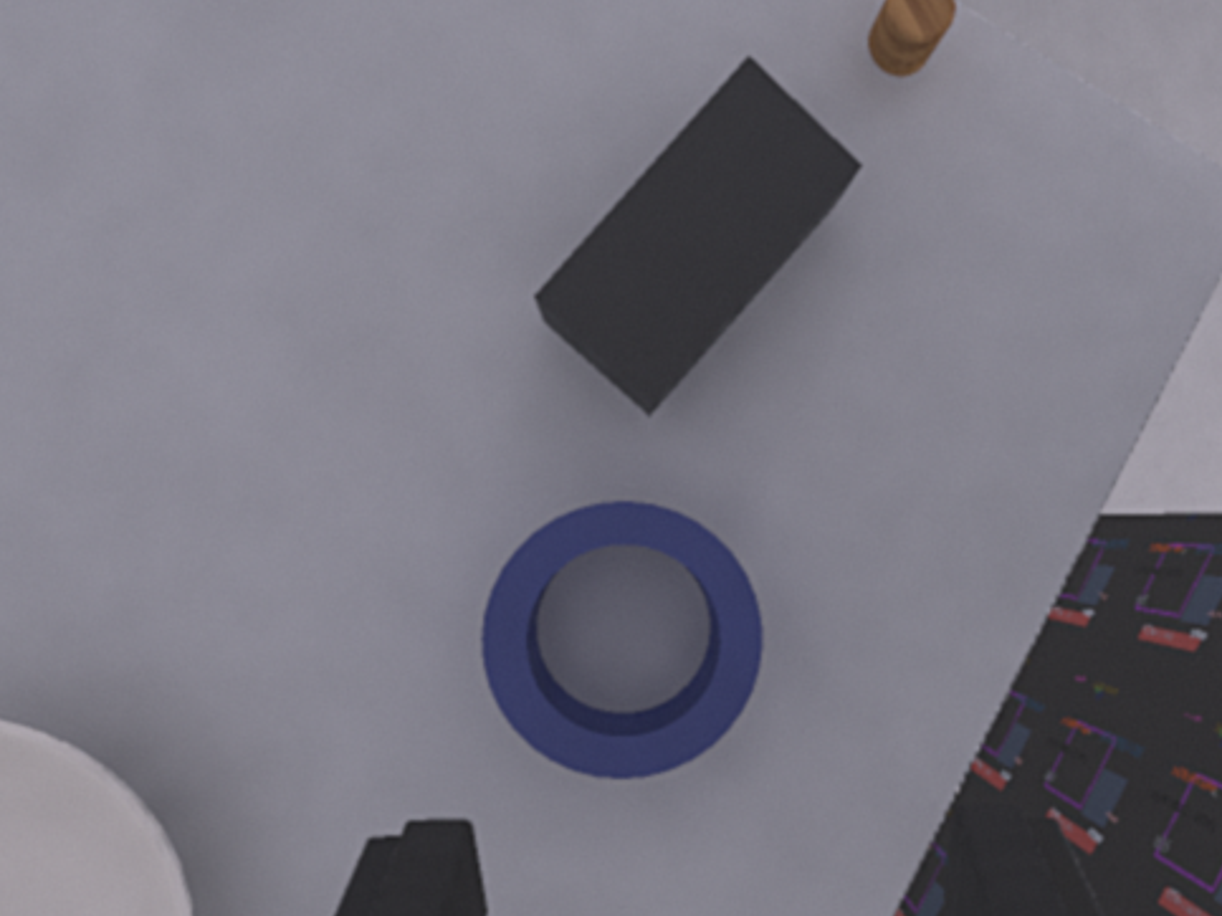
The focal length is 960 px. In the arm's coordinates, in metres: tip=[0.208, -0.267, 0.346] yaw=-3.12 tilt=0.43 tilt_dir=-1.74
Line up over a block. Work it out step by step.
Block: pixel (697, 236)
Spot straight below the gripper: (654, 634)
Gap right in the picture ≈ 0.018 m
Gap up in the picture ≈ 0.160 m
Picture right, in the arm's axes = (cos(yaw), sin(yaw)) = (cos(-3.12), sin(-3.12)) = (-1.000, -0.022)
Picture up, in the arm's axes = (-sin(yaw), cos(yaw)) = (0.022, -1.000)
Move = gap right * picture right + gap up * picture up = 0.018 * (-1.000, -0.022) + 0.160 * (0.022, -1.000) = (-0.014, -0.160) m
New position = tip + move = (0.208, -0.267) + (-0.014, -0.160) = (0.194, -0.427) m
Distance to move = sqrt((-0.014)^2 + (-0.160)^2) = 0.161 m
Lined up already (within 0.02 m)? 0.161 >= 0.02, so no
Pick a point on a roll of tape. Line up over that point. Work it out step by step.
Roll of tape: pixel (600, 730)
Spot straight below the gripper: (654, 634)
Gap right in the picture ≈ -0.024 m
Gap up in the picture ≈ -0.032 m
Picture right, in the arm's axes = (cos(yaw), sin(yaw)) = (cos(-3.12), sin(-3.12)) = (-1.000, -0.022)
Picture up, in the arm's axes = (-sin(yaw), cos(yaw)) = (0.022, -1.000)
Move = gap right * picture right + gap up * picture up = -0.024 * (-1.000, -0.022) + (-0.032) * (0.022, -1.000) = (0.023, 0.033) m
New position = tip + move = (0.208, -0.267) + (0.023, 0.033) = (0.231, -0.234) m
Distance to move = sqrt(0.023^2 + 0.033^2) = 0.040 m
Lined up already (within 0.02 m)? 0.040 >= 0.02, so no
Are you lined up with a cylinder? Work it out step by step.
Cylinder: pixel (912, 21)
Spot straight below the gripper: (654, 634)
Gap right in the picture ≈ 0.108 m
Gap up in the picture ≈ 0.252 m
Picture right, in the arm's axes = (cos(yaw), sin(yaw)) = (cos(-3.12), sin(-3.12)) = (-1.000, -0.022)
Picture up, in the arm's axes = (-sin(yaw), cos(yaw)) = (0.022, -1.000)
Move = gap right * picture right + gap up * picture up = 0.108 * (-1.000, -0.022) + 0.252 * (0.022, -1.000) = (-0.102, -0.254) m
New position = tip + move = (0.208, -0.267) + (-0.102, -0.254) = (0.106, -0.521) m
Distance to move = sqrt((-0.102)^2 + (-0.254)^2) = 0.274 m
Lined up (within 0.02 m)? 0.274 >= 0.02, so no
